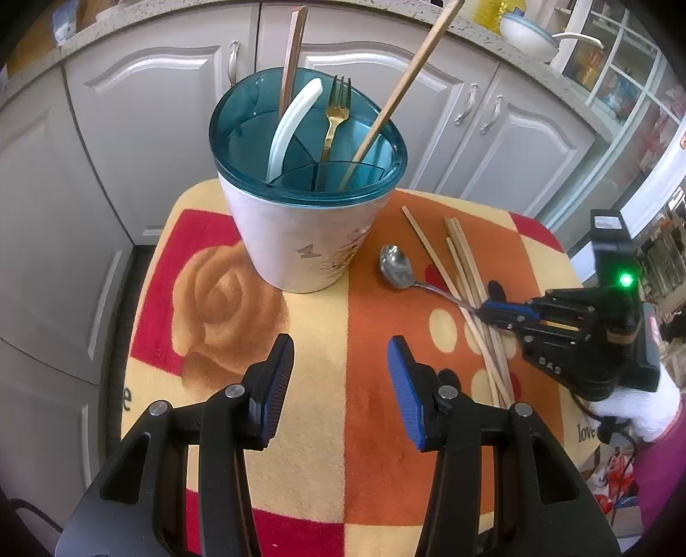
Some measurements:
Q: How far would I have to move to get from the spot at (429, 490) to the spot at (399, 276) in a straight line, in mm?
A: They're about 186 mm apart.
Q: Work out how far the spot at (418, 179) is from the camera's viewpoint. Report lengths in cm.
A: The depth is 59.4 cm.
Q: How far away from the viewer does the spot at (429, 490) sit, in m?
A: Roughly 0.149 m from the viewpoint.
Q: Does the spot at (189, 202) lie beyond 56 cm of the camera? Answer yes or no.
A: No
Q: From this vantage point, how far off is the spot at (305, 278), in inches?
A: About 7.6 in.
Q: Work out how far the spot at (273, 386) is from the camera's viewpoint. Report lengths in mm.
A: The spot at (273, 386) sits about 84 mm away.
